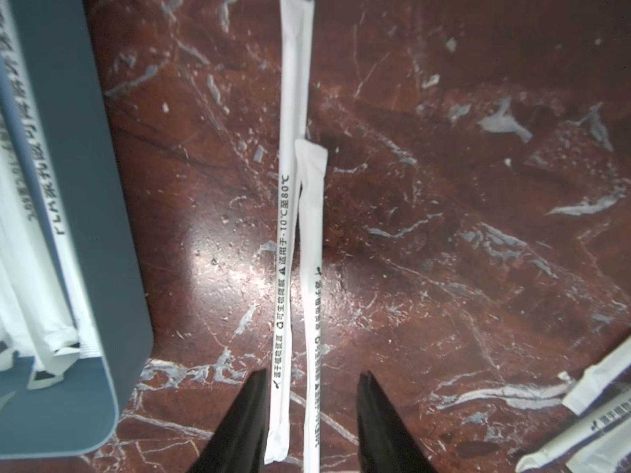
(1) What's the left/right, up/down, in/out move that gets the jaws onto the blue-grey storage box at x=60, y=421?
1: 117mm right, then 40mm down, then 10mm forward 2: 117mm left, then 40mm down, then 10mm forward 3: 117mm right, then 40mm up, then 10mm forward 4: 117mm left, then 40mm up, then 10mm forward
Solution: 2
